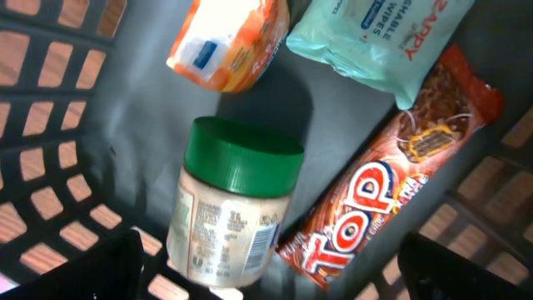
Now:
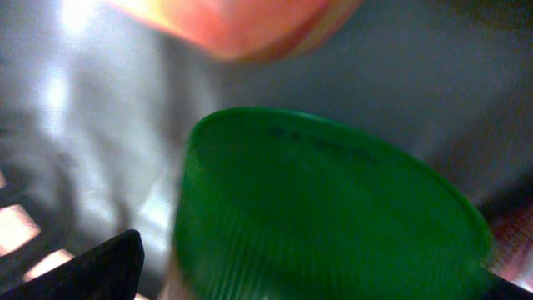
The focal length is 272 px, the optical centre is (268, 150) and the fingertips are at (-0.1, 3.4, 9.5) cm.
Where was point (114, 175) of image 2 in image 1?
[140, 161]
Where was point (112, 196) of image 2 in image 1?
[137, 175]
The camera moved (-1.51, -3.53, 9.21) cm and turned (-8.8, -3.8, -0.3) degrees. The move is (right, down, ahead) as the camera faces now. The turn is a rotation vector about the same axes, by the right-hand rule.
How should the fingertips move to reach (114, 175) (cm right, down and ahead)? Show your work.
Match in image 1: (140, 161)
Lens distortion: small
With the camera's turn undone = (140, 161) rotated by (8.8, 3.8, 0.3) degrees = (161, 119)
Parallax in y = 119 - 175 = -56 px
Pixels from centre = 119 - 150 = -31 px
Depth = (focal length · move down - pixels from centre · move ahead) / parallax = (272 · (-3.53) - (-31) · 9.21) / (-56) = (-960.16 - (-285.51)) / (-56) = -674.65 / (-56) = 12.0 cm
Right of the camera = (x - centre x) · depth / focal length = (114 - 268) · 12.0 / 272 = -6.8 cm
Down from the camera = (y - centre y) · depth / focal length = (175 - 150) · 12.0 / 272 = 1.1 cm
Offset = (right, down, depth) - fingertips = (-6.8, 1.1, 12.0) - (-0.1, 3.4, 9.5) = (-6.7, -2.3, 2.5) cm
Is that point where the fingertips would close? no
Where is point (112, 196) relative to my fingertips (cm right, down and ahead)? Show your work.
Match in image 1: (137, 175)
Lens distortion: small
With the camera's turn undone = (137, 175) rotated by (8.8, 3.8, 0.3) degrees = (159, 132)
Parallax in y = 132 - 196 = -64 px
Pixels from centre = 132 - 150 = -18 px
Depth = (focal length · move down - pixels from centre · move ahead) / parallax = (272 · (-3.53) - (-18) · 9.21) / (-64) = (-960.16 - (-165.78)) / (-64) = -794.38 / (-64) = 12.4 cm
Right of the camera = (x - centre x) · depth / focal length = (112 - 268) · 12.4 / 272 = -7.1 cm
Down from the camera = (y - centre y) · depth / focal length = (196 - 150) · 12.4 / 272 = 2.1 cm
Offset = (right, down, depth) - fingertips = (-7.1, 2.1, 12.4) - (-0.1, 3.4, 9.5) = (-7.0, -1.3, 2.9) cm
Is that point where the fingertips would close? no
